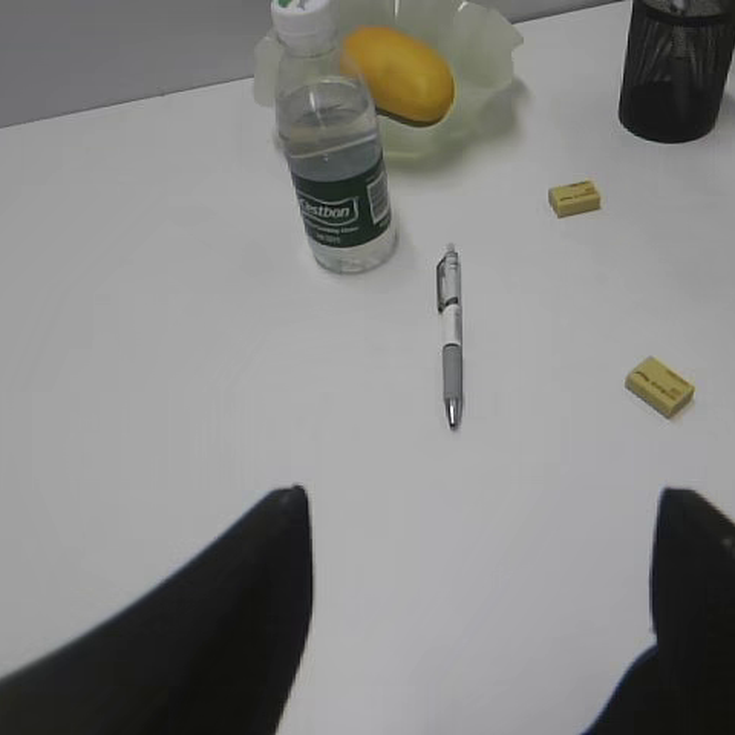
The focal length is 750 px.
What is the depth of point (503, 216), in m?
0.541
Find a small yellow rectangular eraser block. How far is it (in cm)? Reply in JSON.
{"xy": [651, 378], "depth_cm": 42.8}
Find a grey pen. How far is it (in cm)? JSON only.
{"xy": [447, 271], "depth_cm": 49.2}
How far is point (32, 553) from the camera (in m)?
0.382
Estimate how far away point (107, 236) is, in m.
0.541
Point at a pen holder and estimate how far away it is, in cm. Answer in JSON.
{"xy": [682, 39], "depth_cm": 53.0}
